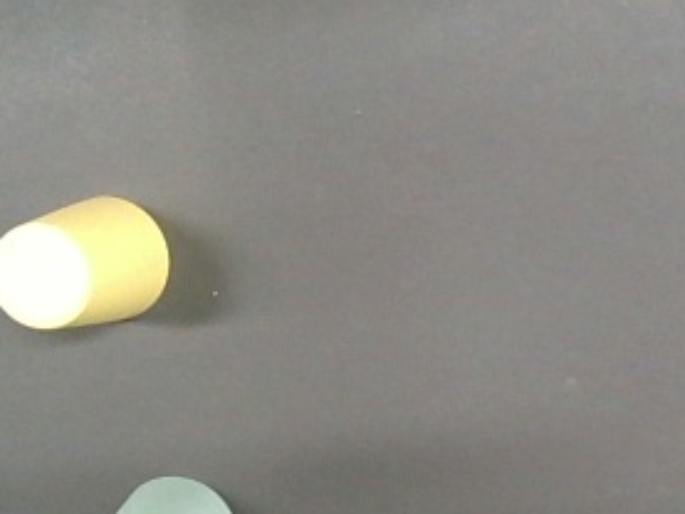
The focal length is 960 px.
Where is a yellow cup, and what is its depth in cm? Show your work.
Position in the image: (90, 263)
Endpoints: (64, 207), (93, 322)
Size in pixels = √((93 − 64)² + (322 − 207)²) = 119 px
Actual size ≈ 6.6 cm
Depth = focal length × actual size / size in pixels = 960 × 6.6 / 119 = 53.2 cm
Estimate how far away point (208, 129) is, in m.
0.569
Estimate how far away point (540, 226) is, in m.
0.568
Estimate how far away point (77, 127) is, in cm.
57.3
